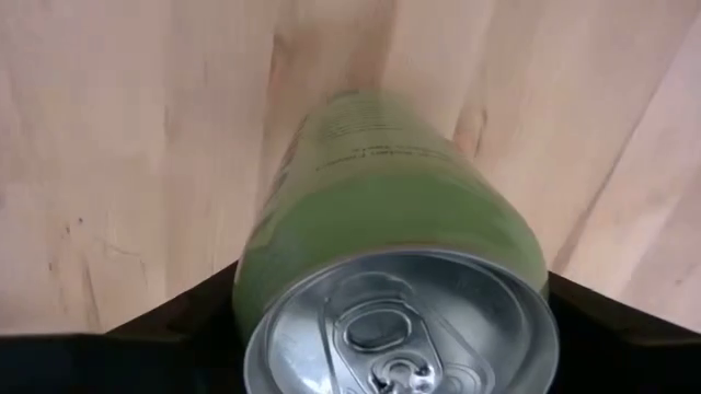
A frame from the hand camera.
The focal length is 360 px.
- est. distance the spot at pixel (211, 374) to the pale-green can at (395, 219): 5 cm
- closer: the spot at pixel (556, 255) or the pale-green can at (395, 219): the pale-green can at (395, 219)
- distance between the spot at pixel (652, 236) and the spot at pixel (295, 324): 23 cm
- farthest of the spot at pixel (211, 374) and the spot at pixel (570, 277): the spot at pixel (570, 277)
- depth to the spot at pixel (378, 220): 6 cm
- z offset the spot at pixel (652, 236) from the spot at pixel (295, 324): 14 cm
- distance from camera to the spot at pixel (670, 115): 18 cm
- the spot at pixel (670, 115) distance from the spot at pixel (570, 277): 10 cm
